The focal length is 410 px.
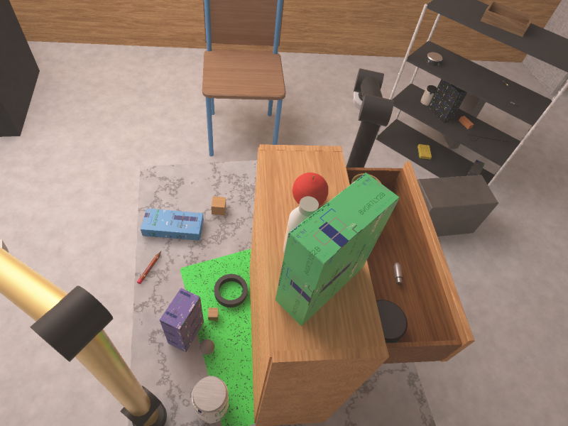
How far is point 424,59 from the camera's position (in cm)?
223.4

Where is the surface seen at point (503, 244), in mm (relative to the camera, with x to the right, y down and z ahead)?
(1237, 178, 2281)

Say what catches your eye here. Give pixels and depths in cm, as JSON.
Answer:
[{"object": "ball", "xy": [206, 346], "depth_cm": 113.4}, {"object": "box", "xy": [172, 224], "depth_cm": 136.7}, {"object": "cube", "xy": [213, 314], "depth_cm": 120.5}]

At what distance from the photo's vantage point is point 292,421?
1043 mm

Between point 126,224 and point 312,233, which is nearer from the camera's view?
point 312,233

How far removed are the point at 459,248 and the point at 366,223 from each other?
1.911 m

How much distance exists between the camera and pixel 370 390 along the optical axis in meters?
1.149

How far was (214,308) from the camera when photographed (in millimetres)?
1217

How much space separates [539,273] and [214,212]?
5.961ft

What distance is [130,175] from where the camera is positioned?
2.304 meters

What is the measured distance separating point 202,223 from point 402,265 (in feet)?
2.490

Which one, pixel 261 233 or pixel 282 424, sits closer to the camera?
pixel 261 233

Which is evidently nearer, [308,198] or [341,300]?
[308,198]

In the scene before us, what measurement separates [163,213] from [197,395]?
0.637 meters

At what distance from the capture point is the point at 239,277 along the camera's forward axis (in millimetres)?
1293

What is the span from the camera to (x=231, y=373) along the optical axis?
1.138m

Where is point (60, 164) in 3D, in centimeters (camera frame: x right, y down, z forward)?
(-126.7, -27.6, 230.1)

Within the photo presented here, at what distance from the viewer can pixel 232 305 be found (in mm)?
1245
